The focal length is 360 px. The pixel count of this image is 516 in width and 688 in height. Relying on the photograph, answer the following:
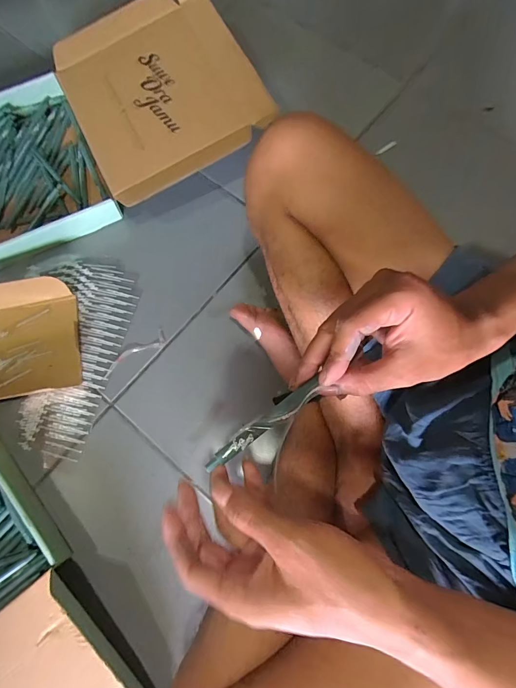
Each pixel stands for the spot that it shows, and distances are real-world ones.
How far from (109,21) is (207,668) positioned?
3.087ft

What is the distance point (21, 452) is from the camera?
1.687 ft

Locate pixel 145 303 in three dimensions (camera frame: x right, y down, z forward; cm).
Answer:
(-19.0, -6.6, 59.1)

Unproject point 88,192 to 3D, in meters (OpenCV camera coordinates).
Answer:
(-0.301, -0.265, 0.626)

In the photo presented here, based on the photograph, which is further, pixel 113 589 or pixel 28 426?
pixel 28 426

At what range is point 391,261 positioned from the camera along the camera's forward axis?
1.287 ft

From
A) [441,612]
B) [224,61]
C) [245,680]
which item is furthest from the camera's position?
[224,61]

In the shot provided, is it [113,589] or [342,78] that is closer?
[113,589]

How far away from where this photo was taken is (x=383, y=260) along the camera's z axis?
39.2 cm

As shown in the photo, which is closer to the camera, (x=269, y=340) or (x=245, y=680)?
(x=245, y=680)

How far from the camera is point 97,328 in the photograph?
1.873 feet

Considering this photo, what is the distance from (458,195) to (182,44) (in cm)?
65.1

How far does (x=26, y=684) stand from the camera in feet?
1.350

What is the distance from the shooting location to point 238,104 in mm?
616

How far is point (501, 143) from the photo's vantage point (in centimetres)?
79.0

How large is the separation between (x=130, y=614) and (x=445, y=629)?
43.1cm

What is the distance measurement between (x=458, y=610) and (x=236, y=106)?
0.704 meters

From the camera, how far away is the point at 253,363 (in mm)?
565

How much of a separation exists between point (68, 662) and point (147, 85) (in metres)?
0.852

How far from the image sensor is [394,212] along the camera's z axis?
39.3cm

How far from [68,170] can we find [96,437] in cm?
46.4

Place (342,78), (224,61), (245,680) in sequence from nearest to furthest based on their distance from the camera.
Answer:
(245,680) < (224,61) < (342,78)

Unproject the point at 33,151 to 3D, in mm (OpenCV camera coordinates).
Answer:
(-397, -337, 622)
